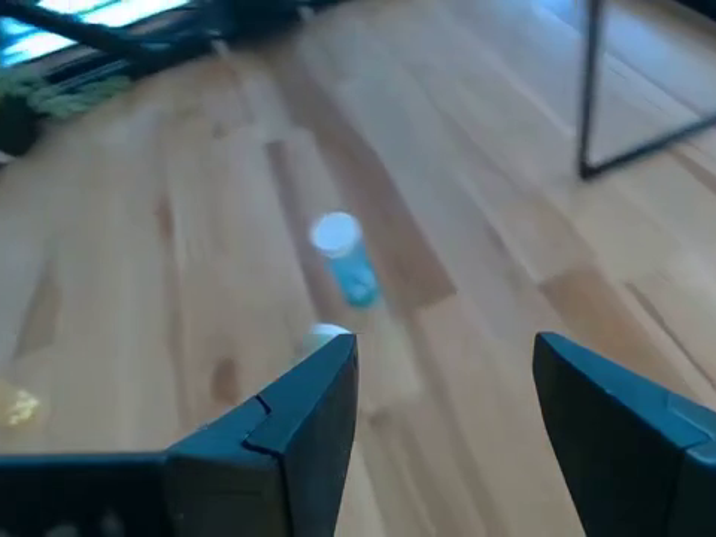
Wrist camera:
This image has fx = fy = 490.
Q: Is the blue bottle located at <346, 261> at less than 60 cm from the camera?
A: yes
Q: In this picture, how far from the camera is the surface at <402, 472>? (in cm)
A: 24 cm
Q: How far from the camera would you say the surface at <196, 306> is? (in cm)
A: 35 cm
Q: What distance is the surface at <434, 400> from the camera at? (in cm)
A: 26 cm
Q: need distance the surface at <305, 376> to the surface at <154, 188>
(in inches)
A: 16 in
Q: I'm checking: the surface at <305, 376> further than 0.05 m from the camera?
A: yes
